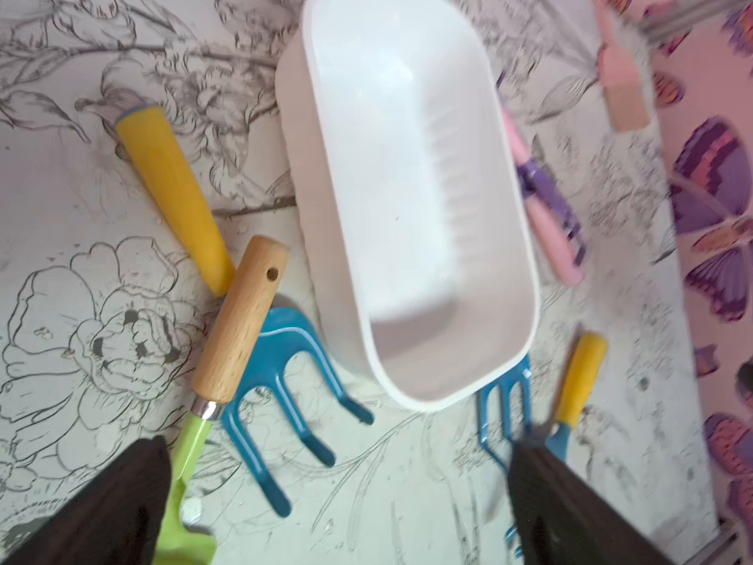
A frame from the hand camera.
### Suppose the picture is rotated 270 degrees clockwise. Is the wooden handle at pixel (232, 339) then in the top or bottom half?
Bottom.

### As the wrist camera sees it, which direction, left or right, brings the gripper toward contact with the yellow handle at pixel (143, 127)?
Left.

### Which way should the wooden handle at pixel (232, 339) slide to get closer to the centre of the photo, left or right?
Right.

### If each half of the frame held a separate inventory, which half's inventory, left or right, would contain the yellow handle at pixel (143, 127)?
Left.

